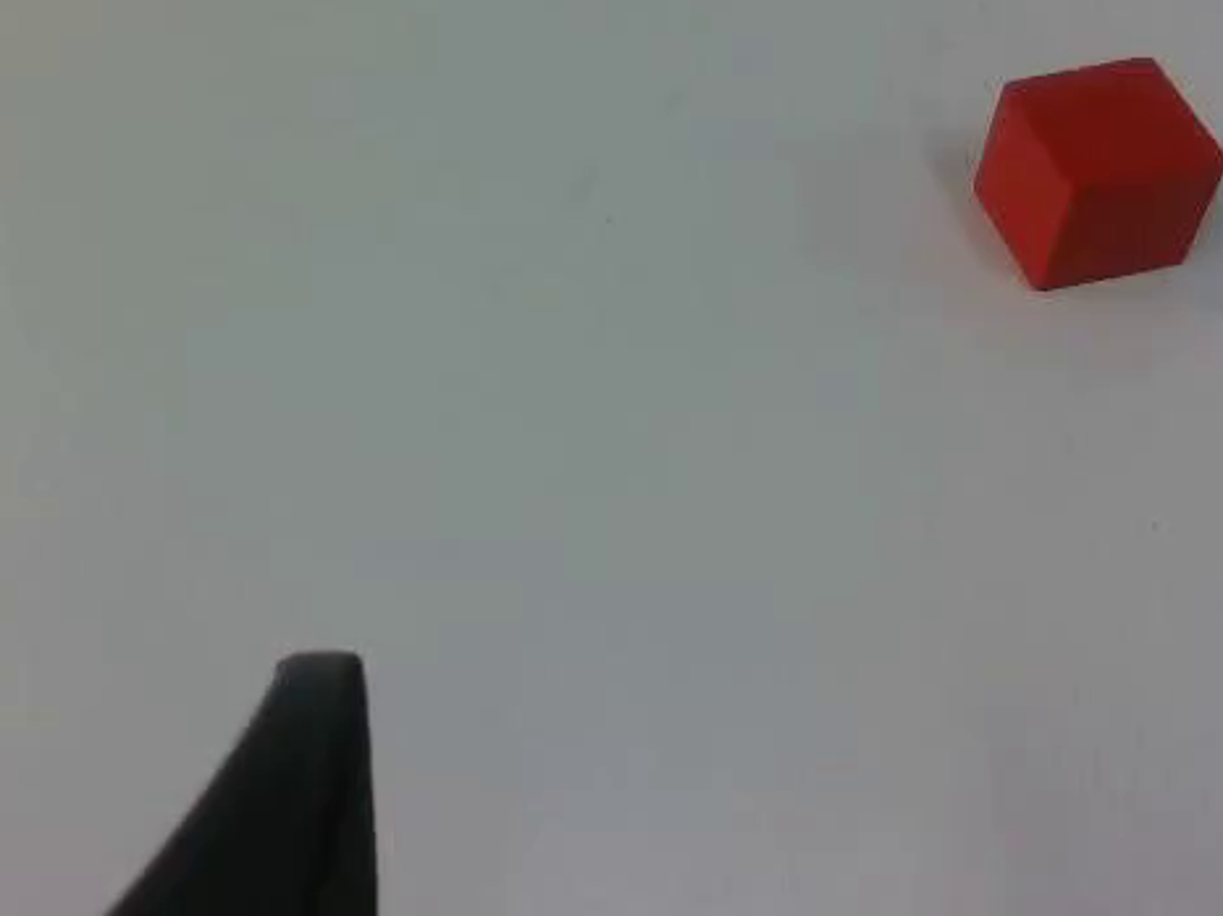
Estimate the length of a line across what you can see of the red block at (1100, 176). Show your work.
Physical size ≈ 6.5 cm
Edges: (1079, 68), (1119, 274)
Size in pixels = √((1119 − 1079)² + (274 − 68)²) = 210 px
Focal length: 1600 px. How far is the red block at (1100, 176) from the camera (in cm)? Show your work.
Distance from the camera = focal length × physical size ÷ size in pixels = 1600 × 6.5 ÷ 210 = 49.5 cm
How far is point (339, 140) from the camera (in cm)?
57.4
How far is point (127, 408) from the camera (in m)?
0.496
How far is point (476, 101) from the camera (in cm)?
58.5
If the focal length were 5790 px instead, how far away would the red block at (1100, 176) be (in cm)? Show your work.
Distance from the camera = focal length × physical size ÷ size in pixels = 5790 × 6.5 ÷ 210 = 179.2 cm
